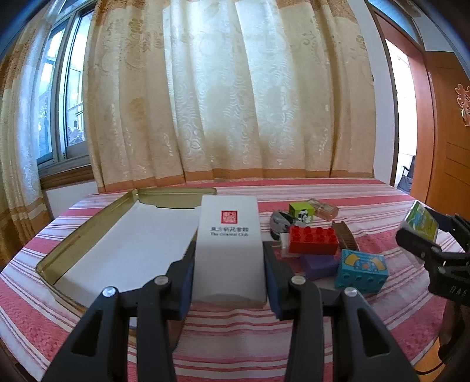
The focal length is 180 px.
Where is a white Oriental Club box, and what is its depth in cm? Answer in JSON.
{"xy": [229, 267], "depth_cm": 9.6}
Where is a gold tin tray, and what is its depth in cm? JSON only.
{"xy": [93, 227], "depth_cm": 23.6}
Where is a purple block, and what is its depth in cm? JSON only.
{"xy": [317, 267], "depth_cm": 17.8}
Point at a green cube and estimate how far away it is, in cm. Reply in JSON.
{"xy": [302, 211], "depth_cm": 29.4}
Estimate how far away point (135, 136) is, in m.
0.468
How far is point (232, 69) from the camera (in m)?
0.410
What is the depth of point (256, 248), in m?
0.104
